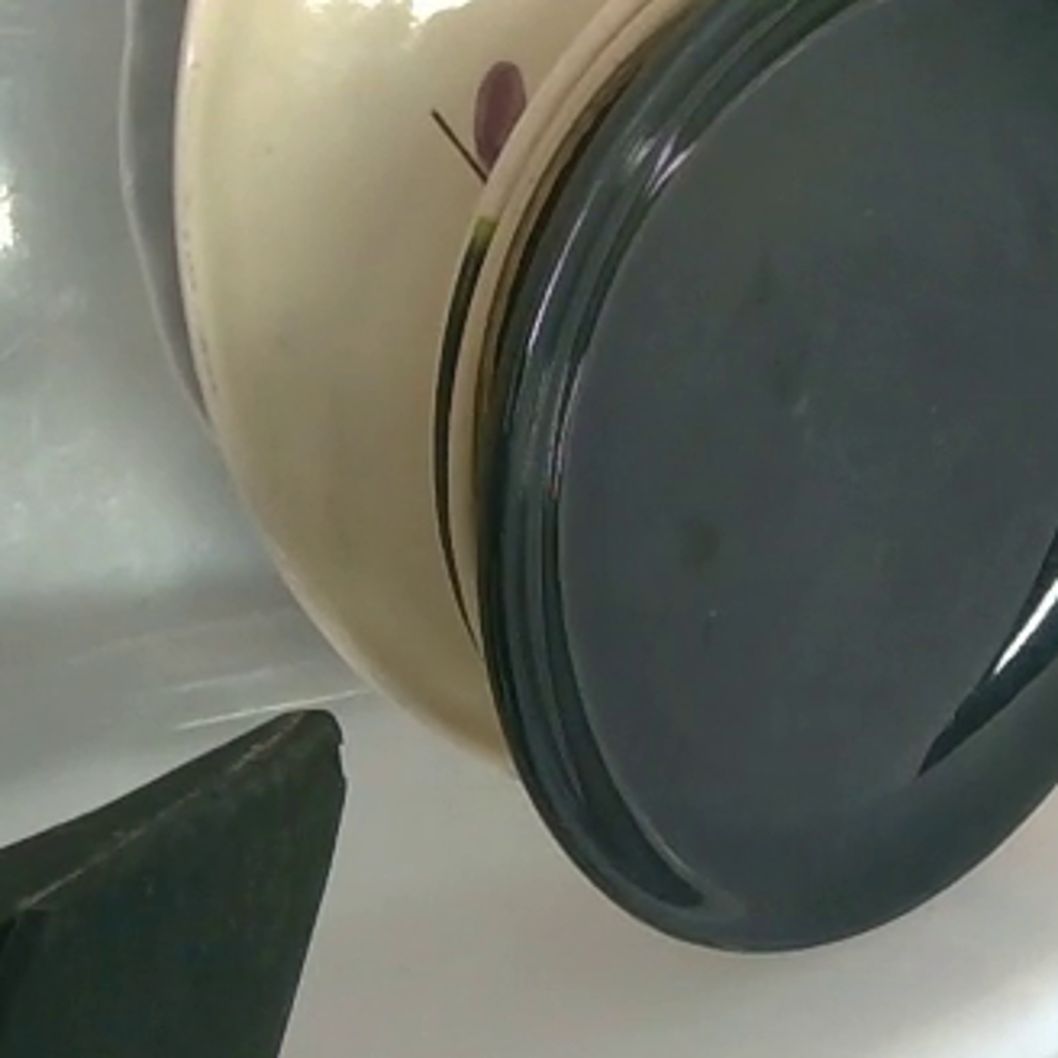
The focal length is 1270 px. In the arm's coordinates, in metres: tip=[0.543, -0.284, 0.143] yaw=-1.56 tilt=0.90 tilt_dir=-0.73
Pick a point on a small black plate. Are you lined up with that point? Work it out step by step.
Small black plate: pixel (856, 385)
Going straight down, the gripper lands at: (615, 703)
Error right in the image ≈ 0.043 m
Error up in the image ≈ 0.039 m
Image right, in the arm's axes = (cos(yaw), sin(yaw)) = (cos(-1.56), sin(-1.56)) = (0.011, -1.000)
Image up, in the arm's axes = (-sin(yaw), cos(yaw)) = (1.000, 0.011)
Move = error right × image right + error up × image up = 0.043 × (0.011, -1.000) + 0.039 × (1.000, 0.011) = (0.039, -0.043) m
Target = tip + move = (0.543, -0.284) + (0.039, -0.043) = (0.582, -0.327) m
Length of the move = √(0.039² + (-0.043)²) = 0.058 m
Lined up (within 0.02 m)? 0.058 ≥ 0.02, so no
